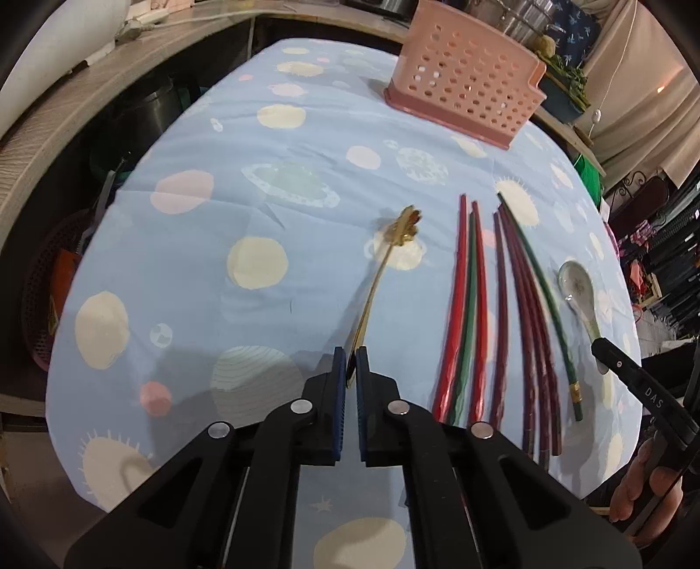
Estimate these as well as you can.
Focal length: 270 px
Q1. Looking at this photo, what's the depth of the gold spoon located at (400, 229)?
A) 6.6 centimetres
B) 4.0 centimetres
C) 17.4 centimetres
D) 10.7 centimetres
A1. C)

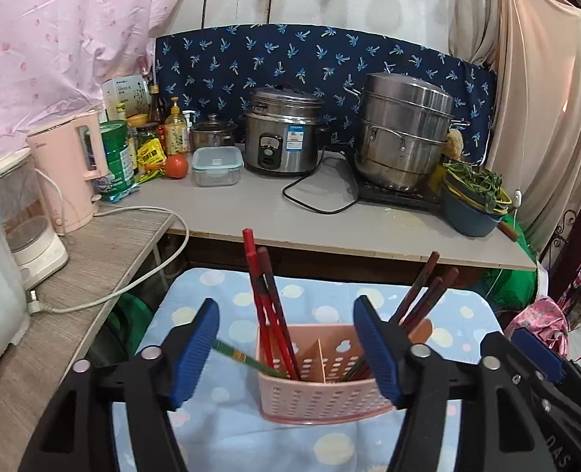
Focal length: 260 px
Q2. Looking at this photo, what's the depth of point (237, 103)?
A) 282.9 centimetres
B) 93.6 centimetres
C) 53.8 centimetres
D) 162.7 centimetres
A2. B)

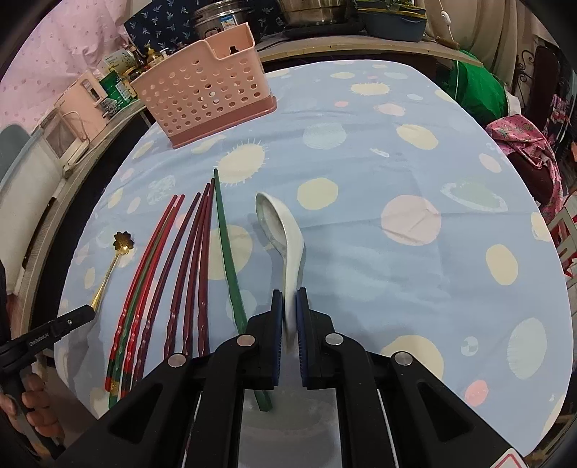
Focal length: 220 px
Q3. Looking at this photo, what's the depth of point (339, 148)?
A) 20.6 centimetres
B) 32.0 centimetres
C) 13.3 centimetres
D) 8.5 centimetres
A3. A)

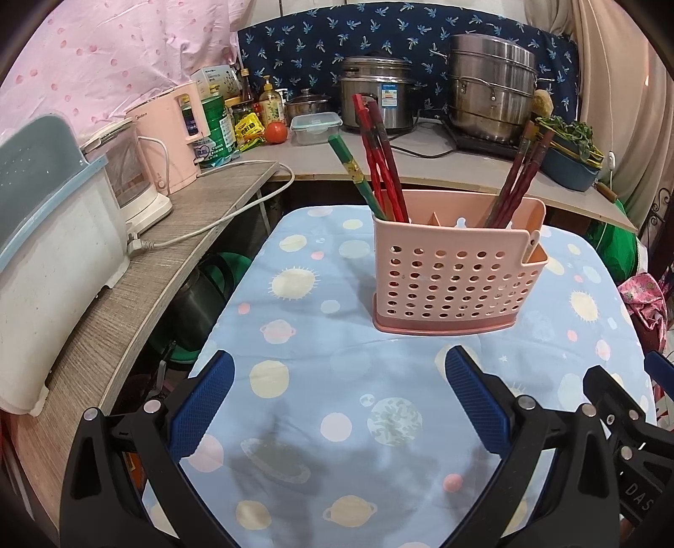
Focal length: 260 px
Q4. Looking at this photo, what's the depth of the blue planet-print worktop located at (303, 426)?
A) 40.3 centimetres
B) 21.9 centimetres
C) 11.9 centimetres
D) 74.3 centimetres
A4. B)

